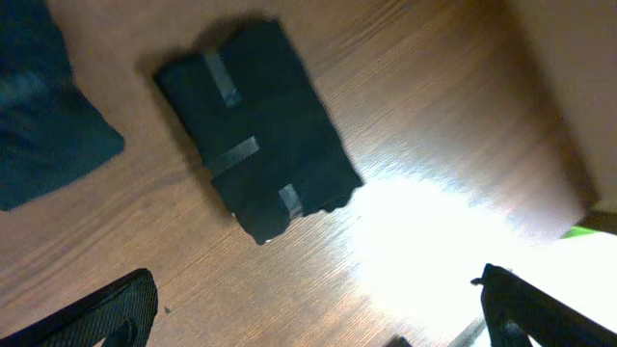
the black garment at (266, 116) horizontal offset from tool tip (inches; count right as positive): -1.3
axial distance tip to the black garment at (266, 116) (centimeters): 18.5
